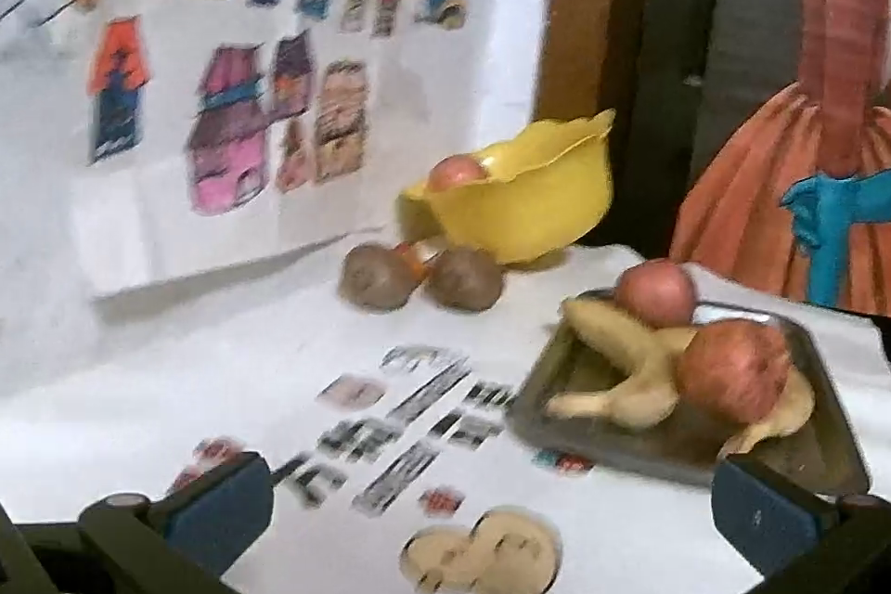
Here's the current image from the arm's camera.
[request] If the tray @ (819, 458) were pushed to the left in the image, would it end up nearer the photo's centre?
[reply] Yes
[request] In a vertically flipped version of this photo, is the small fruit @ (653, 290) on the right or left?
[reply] Right
